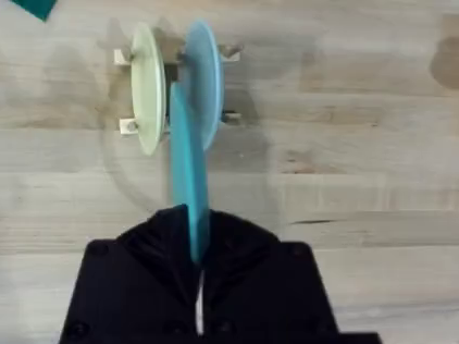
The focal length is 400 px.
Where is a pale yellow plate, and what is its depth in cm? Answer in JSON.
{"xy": [148, 61], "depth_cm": 33.0}
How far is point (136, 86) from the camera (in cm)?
39.3
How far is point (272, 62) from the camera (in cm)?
42.7
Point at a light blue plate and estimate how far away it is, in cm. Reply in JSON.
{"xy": [201, 72], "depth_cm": 33.9}
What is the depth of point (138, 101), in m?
0.389
